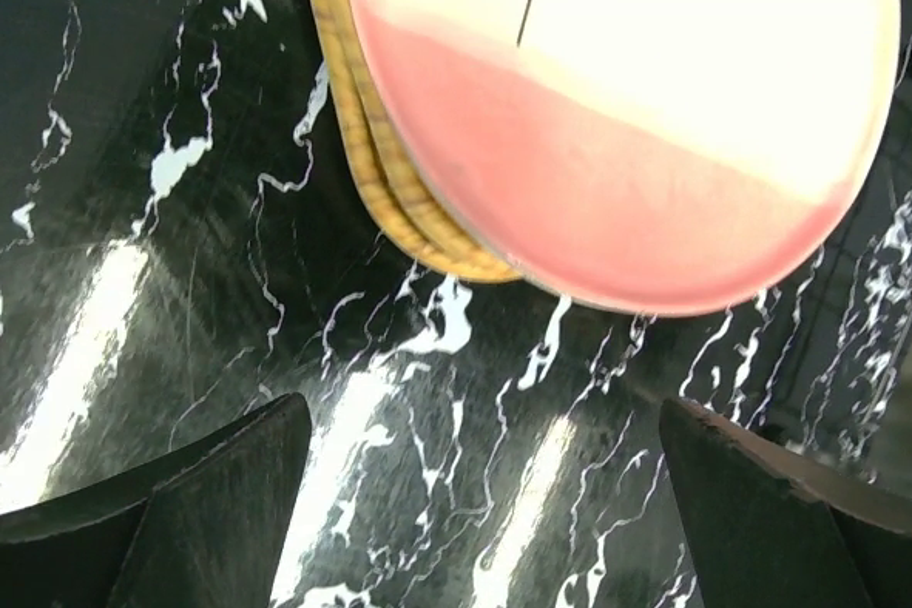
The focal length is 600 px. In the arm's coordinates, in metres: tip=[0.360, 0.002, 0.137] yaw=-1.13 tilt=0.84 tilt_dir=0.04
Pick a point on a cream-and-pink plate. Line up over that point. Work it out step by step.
Cream-and-pink plate: at (650, 127)
Going straight down, the gripper lands at: (377, 345)
Offset right in the image ~ 0.072 m
Offset up in the image ~ 0.081 m
Image right, in the arm's axes = (cos(yaw), sin(yaw)) = (cos(-1.13), sin(-1.13)) = (0.427, -0.904)
Image up, in the arm's axes = (-sin(yaw), cos(yaw)) = (0.904, 0.427)
Move = offset right * image right + offset up * image up = 0.072 * (0.427, -0.904) + 0.081 * (0.904, 0.427) = (0.104, -0.031) m
New position = tip + move = (0.360, 0.002) + (0.104, -0.031) = (0.464, -0.029) m
Length of the move = sqrt(0.104**2 + (-0.031)**2) = 0.109 m
Lined up before moving (within 0.02 m)? 0.109 >= 0.02, so no
